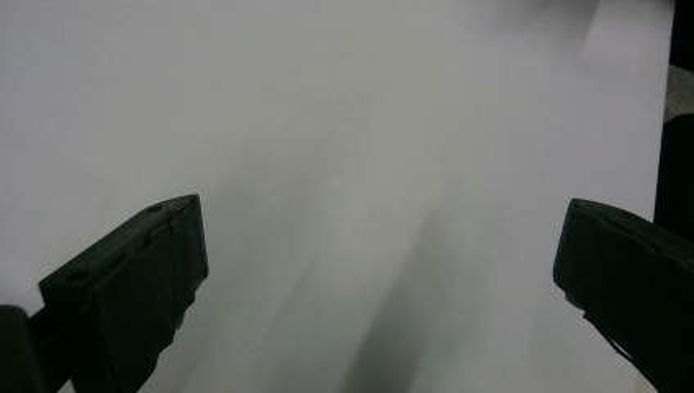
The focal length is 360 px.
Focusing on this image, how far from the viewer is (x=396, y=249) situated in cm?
15.2

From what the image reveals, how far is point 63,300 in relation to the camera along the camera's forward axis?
5.3cm

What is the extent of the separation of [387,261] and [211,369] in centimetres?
7.6

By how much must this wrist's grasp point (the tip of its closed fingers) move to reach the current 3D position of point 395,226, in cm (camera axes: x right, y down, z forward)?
(1.1, 0.7, 4.4)

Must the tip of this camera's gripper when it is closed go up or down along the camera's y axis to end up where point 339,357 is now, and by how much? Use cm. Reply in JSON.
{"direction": "down", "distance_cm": 5.2}

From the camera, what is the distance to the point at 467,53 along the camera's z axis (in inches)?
8.67

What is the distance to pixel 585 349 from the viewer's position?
0.476ft

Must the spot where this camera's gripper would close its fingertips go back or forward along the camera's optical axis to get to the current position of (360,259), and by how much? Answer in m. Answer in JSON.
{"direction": "forward", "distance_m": 0.035}

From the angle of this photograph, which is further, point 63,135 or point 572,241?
point 63,135

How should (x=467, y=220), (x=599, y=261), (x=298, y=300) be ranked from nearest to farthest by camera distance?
(x=599, y=261), (x=298, y=300), (x=467, y=220)

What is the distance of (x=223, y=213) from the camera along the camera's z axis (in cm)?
14.7

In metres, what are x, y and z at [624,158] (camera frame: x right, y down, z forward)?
(0.159, -0.022, 0.200)

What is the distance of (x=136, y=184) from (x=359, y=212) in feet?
0.310

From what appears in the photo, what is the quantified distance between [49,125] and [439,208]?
0.580 ft

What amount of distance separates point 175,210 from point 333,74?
0.137 metres

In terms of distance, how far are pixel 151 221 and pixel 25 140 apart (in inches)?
4.87

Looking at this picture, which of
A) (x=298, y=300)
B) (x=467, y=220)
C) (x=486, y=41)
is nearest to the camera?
(x=298, y=300)

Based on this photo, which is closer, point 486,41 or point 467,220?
point 467,220

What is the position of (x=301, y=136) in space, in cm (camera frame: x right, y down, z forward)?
(-2.1, -2.9, 17.1)

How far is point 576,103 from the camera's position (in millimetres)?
215

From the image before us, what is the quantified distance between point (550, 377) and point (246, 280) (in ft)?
0.409

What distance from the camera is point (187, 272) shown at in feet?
0.265

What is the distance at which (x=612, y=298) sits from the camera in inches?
2.85

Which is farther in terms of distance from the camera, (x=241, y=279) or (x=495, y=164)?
(x=495, y=164)

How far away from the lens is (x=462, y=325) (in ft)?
0.464

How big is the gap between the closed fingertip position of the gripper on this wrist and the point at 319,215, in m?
0.046

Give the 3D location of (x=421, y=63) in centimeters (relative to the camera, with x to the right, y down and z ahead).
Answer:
(4.5, -7.9, 20.9)
